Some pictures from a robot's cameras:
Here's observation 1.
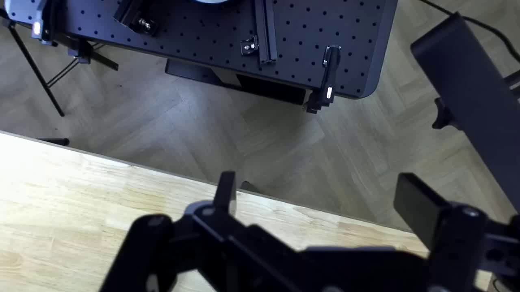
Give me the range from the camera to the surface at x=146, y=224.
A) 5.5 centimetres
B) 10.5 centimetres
B
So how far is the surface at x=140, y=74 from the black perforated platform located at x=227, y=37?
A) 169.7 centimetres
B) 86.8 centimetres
B
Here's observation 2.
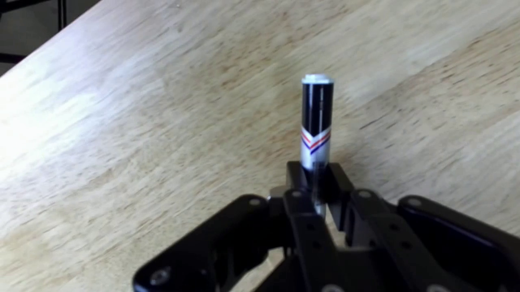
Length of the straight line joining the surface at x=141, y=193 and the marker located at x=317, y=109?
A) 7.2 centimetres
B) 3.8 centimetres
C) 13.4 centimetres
C
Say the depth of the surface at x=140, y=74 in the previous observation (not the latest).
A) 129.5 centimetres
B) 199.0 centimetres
A
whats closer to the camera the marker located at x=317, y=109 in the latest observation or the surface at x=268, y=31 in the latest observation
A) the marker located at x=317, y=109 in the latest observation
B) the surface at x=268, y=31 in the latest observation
A
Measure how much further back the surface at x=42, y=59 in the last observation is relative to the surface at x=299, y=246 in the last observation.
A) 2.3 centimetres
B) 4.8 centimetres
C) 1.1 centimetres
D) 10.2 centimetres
D
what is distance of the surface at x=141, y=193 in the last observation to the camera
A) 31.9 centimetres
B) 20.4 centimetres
B
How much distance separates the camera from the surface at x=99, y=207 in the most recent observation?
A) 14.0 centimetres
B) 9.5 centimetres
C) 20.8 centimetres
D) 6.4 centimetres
C
